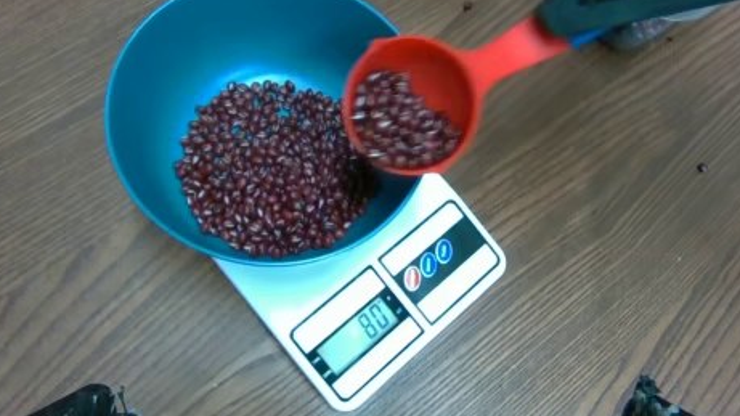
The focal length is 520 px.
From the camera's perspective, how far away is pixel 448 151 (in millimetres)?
247

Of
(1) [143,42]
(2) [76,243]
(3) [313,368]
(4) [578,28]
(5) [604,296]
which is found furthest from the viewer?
(5) [604,296]

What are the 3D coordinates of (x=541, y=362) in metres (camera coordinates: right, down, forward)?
(0.117, 0.105, 0.349)

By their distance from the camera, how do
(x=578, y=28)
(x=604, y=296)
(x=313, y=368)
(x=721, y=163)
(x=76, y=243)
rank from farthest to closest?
1. (x=721, y=163)
2. (x=604, y=296)
3. (x=76, y=243)
4. (x=313, y=368)
5. (x=578, y=28)

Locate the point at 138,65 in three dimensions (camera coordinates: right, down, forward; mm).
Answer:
(-122, -75, 280)

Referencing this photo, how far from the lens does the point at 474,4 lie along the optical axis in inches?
17.25

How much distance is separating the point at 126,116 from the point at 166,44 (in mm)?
51

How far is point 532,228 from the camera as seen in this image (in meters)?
0.379

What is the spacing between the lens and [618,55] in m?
0.440

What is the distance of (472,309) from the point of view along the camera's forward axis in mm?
354

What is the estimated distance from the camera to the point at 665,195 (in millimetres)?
403

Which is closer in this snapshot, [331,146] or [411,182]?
[411,182]

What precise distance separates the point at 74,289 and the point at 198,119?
133 millimetres

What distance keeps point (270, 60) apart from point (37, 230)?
0.611 ft

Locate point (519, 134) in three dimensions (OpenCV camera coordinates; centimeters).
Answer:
(11.5, -5.7, 40.4)

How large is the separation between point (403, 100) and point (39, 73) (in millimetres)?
280

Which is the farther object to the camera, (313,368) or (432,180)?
(432,180)

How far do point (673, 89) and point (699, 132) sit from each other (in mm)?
42

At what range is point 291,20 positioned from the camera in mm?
322

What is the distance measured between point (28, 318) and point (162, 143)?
0.139 meters

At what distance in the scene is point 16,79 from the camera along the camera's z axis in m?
0.369

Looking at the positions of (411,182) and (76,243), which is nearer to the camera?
(411,182)

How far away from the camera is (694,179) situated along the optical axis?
411 mm
